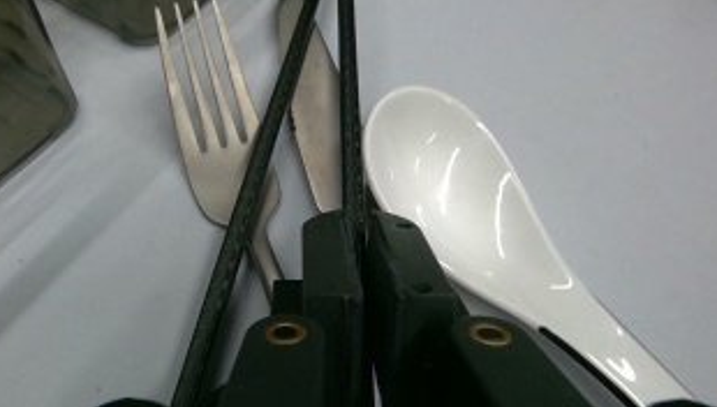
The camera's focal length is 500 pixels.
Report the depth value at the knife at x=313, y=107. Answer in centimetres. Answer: 14.6 cm
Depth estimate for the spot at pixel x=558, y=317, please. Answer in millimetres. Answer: 100 mm
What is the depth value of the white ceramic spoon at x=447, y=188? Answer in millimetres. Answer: 113 mm
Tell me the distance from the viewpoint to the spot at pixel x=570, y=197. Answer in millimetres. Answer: 155 mm
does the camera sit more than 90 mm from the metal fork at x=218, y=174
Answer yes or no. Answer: yes
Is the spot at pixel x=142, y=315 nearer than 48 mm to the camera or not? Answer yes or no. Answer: no
